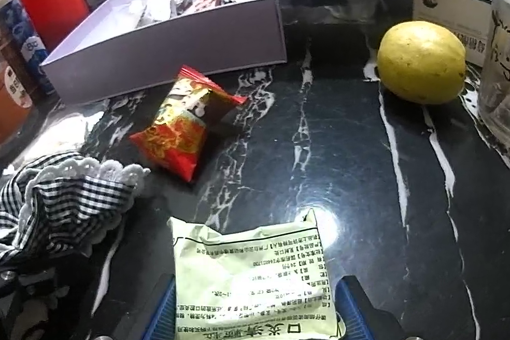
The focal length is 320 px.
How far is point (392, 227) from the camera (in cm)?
14.2
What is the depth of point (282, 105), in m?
0.21
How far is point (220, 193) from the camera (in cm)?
17.3
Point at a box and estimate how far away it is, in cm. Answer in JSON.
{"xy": [173, 50], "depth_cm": 23.1}
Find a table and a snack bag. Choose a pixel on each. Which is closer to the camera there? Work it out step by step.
Table: pixel (499, 257), depth ≈ 11.9 cm
Snack bag: pixel (183, 123), depth ≈ 17.2 cm
Comparison: 11.9 < 17.2
Closer to the camera: table
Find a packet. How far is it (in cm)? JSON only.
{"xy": [256, 288], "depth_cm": 11.3}
